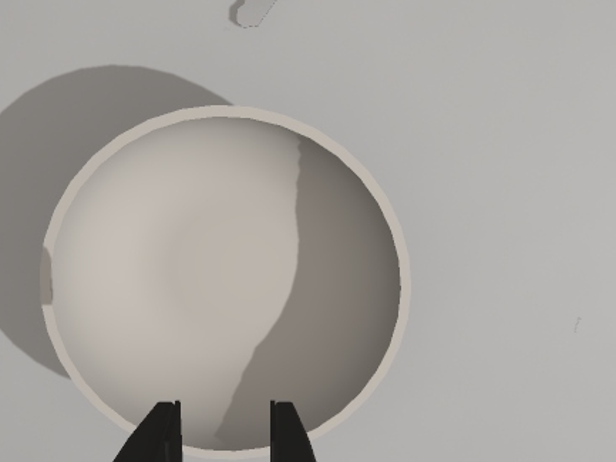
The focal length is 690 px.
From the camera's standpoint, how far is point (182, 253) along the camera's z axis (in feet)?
0.730

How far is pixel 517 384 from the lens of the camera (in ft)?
0.799

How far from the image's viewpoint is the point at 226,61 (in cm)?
21.5

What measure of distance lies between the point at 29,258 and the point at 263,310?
0.080 m

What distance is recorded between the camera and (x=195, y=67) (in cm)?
21.4

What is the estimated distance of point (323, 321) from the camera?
0.744 feet

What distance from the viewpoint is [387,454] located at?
0.809ft

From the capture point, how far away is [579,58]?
221mm

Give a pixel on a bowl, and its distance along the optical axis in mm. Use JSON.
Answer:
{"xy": [225, 277], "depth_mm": 225}

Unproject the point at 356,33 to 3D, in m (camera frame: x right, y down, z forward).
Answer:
(0.015, -0.060, 0.215)

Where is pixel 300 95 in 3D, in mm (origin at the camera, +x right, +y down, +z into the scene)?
(-2, -42, 218)

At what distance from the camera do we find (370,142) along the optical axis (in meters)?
0.222
